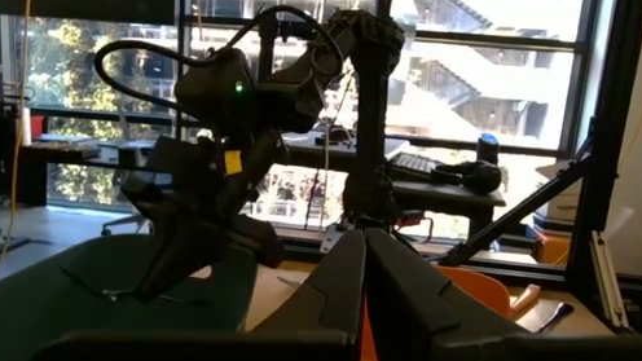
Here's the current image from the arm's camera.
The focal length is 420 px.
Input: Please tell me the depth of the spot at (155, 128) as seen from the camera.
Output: 3.36m
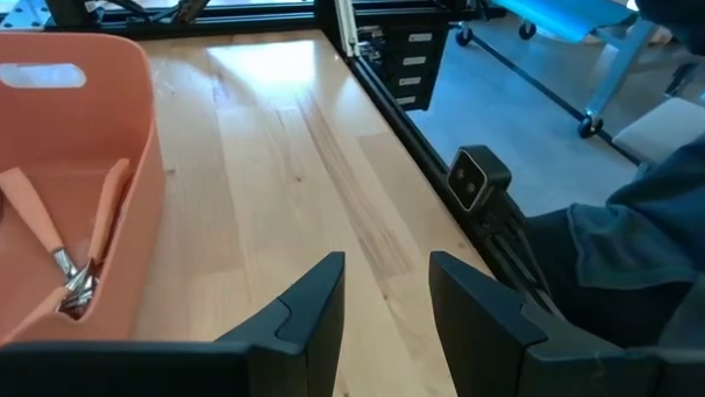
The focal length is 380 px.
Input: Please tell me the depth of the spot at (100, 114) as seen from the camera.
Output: 0.32m
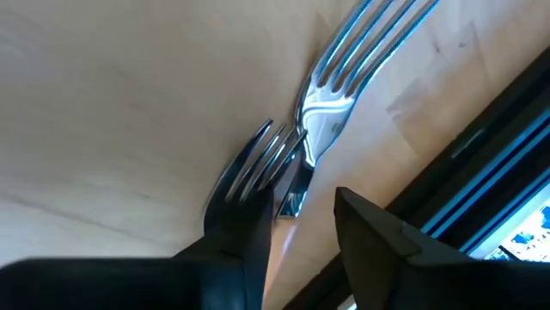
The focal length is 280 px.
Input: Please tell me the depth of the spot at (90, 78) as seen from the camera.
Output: 0.07m
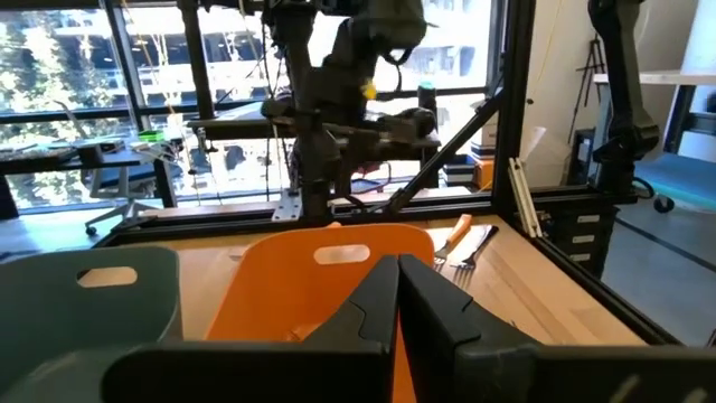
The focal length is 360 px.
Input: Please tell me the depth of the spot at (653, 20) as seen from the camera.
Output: 2.80m
